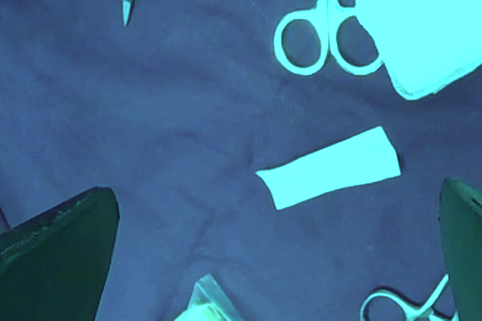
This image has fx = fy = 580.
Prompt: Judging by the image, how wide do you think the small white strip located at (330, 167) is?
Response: 2.0 cm.

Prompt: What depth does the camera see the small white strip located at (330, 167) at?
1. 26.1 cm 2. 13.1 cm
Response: 1

